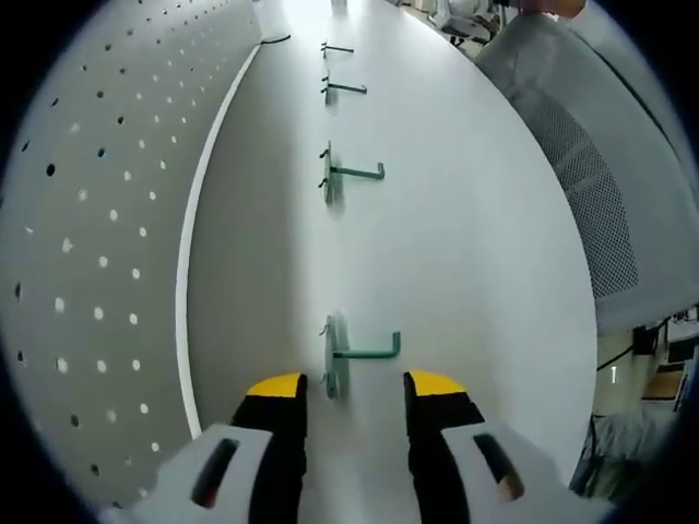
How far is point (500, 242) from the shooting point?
0.471 feet

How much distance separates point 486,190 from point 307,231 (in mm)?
141

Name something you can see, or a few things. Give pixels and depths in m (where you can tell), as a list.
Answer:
- white perforated mounting plate (99, 273)
- white table (470, 285): 0.136 m

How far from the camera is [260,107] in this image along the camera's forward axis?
0.183 meters

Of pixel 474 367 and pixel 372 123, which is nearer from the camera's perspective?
pixel 474 367

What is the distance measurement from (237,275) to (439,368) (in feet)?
0.461

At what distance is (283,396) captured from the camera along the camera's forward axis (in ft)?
0.278

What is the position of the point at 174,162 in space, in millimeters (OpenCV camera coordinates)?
(-133, -78, 120)

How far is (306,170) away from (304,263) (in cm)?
7.1

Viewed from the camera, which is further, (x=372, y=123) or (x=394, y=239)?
(x=372, y=123)

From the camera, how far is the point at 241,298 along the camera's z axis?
13.5 centimetres

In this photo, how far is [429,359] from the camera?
0.125 m

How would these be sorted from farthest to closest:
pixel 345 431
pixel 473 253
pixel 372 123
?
pixel 372 123 > pixel 473 253 > pixel 345 431

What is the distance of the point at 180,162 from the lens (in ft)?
0.422

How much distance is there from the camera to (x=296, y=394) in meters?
0.088

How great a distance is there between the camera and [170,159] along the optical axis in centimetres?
11.6

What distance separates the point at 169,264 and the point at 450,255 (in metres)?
0.190

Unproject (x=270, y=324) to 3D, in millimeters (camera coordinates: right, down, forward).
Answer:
(-50, 35, 131)
